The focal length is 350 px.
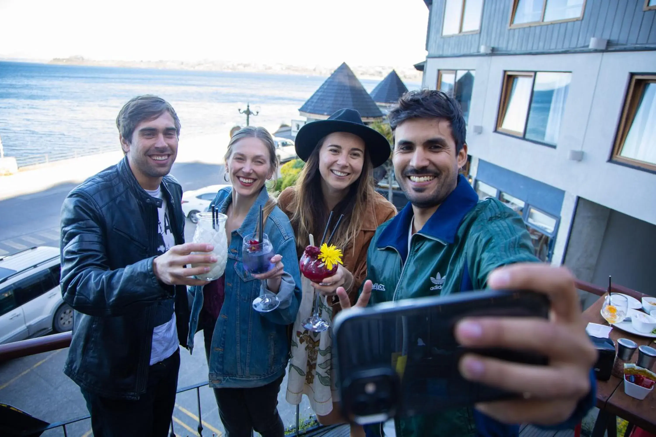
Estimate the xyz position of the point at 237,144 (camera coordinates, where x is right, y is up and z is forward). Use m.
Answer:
(-0.61, 0.49, 2.36)

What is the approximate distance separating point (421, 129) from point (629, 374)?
232cm

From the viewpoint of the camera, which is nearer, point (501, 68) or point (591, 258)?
point (591, 258)

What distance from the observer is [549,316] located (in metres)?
0.76

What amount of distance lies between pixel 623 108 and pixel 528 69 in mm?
2812

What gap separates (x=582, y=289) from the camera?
370cm

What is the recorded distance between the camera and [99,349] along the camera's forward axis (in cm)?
188

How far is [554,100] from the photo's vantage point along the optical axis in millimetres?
8336

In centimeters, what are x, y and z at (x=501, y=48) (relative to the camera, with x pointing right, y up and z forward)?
(476, 466, 964)

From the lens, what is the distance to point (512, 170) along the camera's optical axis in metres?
9.70

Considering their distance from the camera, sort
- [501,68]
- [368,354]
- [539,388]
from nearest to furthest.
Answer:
1. [539,388]
2. [368,354]
3. [501,68]

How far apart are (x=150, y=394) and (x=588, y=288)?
4.00 metres

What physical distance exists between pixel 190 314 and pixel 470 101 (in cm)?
1104

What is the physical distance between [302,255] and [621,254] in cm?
900

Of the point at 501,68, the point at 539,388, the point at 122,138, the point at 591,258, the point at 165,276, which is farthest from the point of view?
the point at 501,68

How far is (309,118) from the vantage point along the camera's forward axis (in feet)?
48.7

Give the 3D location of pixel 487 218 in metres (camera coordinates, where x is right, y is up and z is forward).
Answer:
(0.67, 0.00, 1.48)

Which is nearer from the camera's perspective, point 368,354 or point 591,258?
point 368,354

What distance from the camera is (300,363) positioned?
2.38m

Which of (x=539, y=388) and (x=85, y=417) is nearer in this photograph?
(x=539, y=388)

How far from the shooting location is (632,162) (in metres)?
6.73

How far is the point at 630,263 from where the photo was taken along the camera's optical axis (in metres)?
8.13

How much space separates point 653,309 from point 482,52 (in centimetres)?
888
